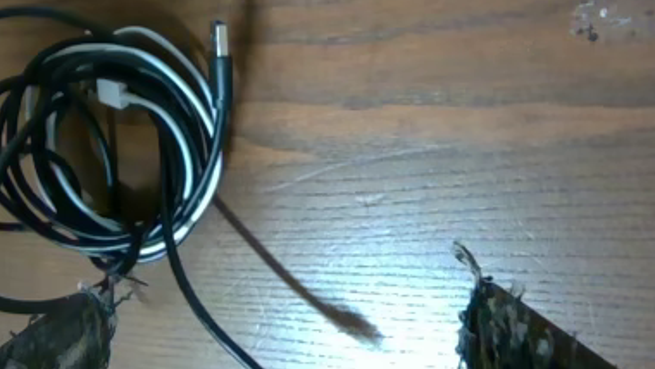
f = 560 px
Say whether the point at (161, 299) is located less than 10 centimeters from the camera that shot this.
No.
how much behind the point at (54, 314) is the point at (607, 166)
Close to 12.0 centimeters.
I'd like the distance from the camera to the point at (104, 345).
Approximately 10.5 centimeters.
Along the viewing direction, how far away is the point at (450, 161)?
I'd say 22.0 centimeters.
